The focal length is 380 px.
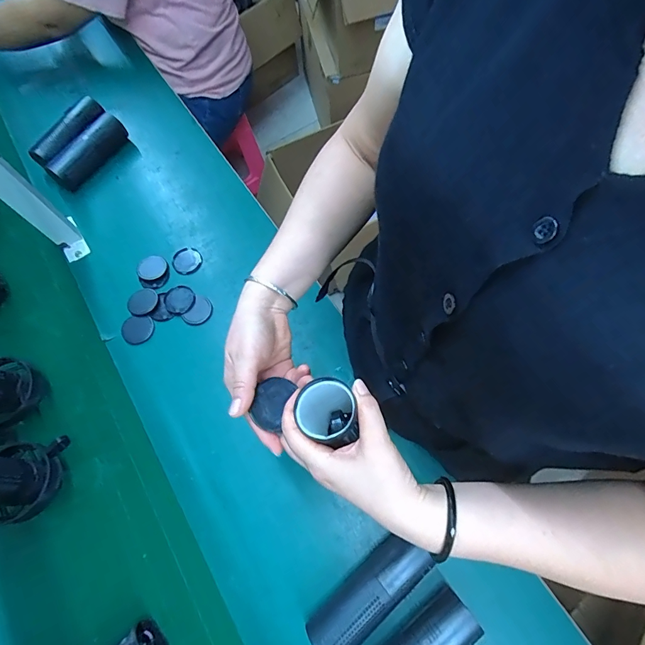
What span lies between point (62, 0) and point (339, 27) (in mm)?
757

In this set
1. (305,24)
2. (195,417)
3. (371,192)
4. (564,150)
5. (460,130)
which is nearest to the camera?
(564,150)

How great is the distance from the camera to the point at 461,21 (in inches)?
7.58

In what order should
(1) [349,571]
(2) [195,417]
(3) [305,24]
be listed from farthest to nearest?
(3) [305,24]
(2) [195,417]
(1) [349,571]

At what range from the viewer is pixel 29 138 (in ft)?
2.718

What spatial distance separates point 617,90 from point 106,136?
2.668 feet

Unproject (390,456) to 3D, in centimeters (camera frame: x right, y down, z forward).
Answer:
(5.4, 10.5, 30.1)

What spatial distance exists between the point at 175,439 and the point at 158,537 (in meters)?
0.127

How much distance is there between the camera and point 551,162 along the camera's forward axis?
0.171 metres

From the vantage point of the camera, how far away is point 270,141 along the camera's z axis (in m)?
1.722

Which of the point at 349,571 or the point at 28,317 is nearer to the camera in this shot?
the point at 349,571

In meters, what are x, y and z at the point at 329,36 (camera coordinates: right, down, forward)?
(0.021, -0.903, 1.210)

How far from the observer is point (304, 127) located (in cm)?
182.2

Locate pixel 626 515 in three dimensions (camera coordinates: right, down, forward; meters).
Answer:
(0.216, 0.137, 0.271)

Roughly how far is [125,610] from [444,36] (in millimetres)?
655

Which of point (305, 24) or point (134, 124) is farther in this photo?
point (305, 24)

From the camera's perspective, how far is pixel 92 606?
0.475 metres

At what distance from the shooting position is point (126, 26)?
85.6cm

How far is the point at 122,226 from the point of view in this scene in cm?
69.4

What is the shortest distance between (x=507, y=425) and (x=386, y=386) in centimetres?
15.6

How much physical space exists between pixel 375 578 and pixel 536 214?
44.2cm

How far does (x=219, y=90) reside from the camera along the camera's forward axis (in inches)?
40.09

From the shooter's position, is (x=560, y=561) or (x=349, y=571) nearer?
(x=560, y=561)
